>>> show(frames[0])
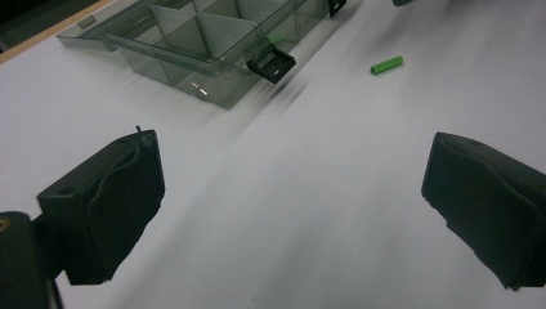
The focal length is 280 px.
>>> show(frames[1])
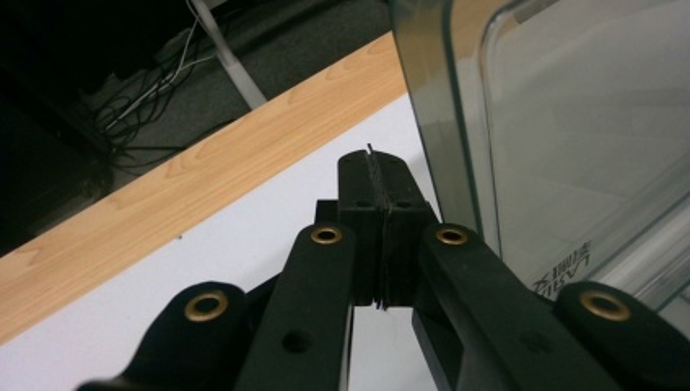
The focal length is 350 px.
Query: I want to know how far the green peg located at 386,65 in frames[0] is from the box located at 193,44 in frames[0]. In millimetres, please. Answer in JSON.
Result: {"value_mm": 155}
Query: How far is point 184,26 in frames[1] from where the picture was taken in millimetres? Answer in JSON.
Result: {"value_mm": 1718}
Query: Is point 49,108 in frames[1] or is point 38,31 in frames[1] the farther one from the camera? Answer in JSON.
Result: {"value": "point 38,31 in frames[1]"}
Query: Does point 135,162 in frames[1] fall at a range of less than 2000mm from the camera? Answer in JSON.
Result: {"value": true}
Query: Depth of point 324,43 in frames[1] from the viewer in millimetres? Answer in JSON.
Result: {"value_mm": 1484}
